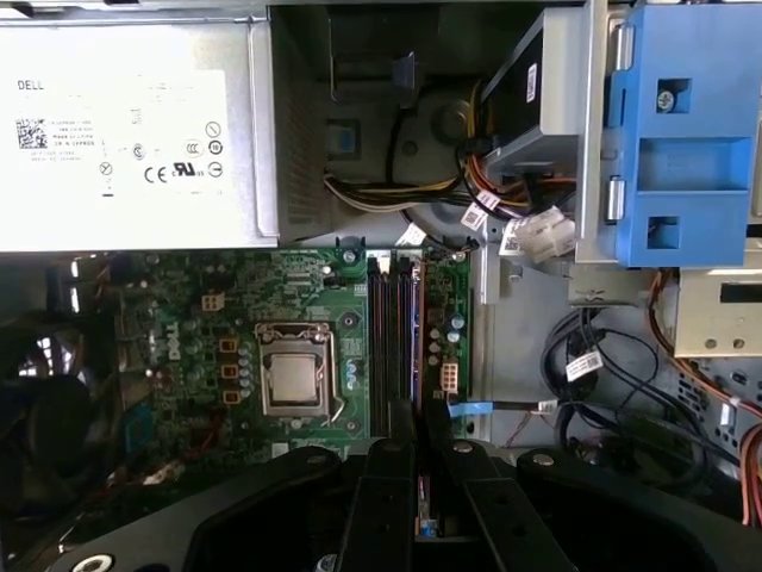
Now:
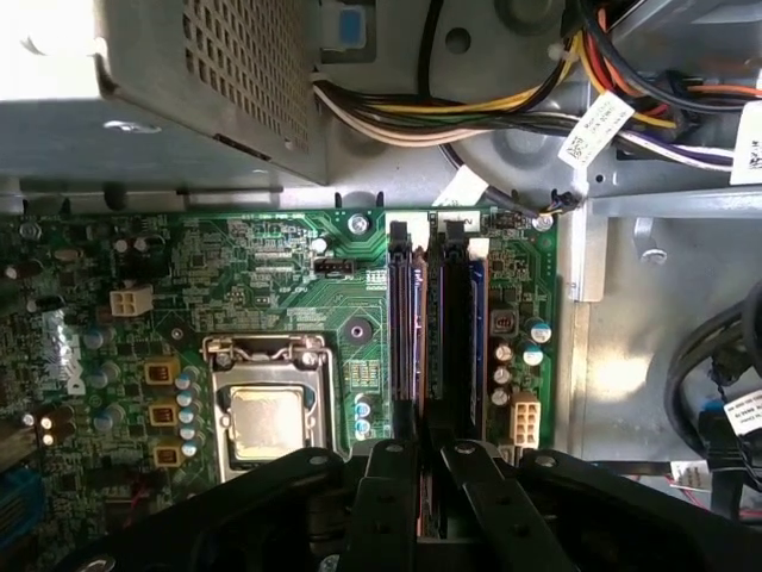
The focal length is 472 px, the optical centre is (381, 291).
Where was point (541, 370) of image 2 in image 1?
[460, 345]
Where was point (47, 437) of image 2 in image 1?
[159, 384]
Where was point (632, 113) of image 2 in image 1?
[500, 201]
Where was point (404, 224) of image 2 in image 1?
[375, 259]
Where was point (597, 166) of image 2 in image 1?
[492, 222]
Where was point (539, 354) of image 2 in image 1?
[457, 335]
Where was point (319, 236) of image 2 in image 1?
[326, 264]
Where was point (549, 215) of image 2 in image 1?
[463, 252]
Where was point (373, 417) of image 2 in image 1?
[358, 373]
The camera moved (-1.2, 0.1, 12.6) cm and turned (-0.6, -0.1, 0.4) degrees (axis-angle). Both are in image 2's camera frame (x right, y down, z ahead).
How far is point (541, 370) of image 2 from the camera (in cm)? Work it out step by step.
Same point in image 1: (460, 345)
Lens distortion: small
Without the rotation = (460, 345) rotated by (0.6, 0.1, -0.4) degrees = (461, 339)
Parallax in x = 461 − 541 = -80 px
Pixels from centre = 461 − 381 = 80 px
Depth = (focal length × move right − pixels from centre × move ahead) / parallax = (472 × (-1.2) − 80 × 12.6) / (-80) = (-566.4 − 1008) / (-80) = -1574.4 / (-80) = 19.7 cm
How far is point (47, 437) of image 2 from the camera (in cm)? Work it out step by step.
Same point in image 1: (159, 384)
Lens distortion: small
Without the rotation = (159, 384) rotated by (0.6, 0.1, -0.4) degrees = (161, 380)
Parallax in x = 161 − 47 = 114 px
Pixels from centre = 161 − 381 = -220 px
Depth = (focal length × move right − pixels from centre × move ahead) / parallax = (472 × (-1.2) − (-220) × 12.6) / 114 = (-566.4 − (-2772)) / 114 = 2205.6 / 114 = 19.3 cm
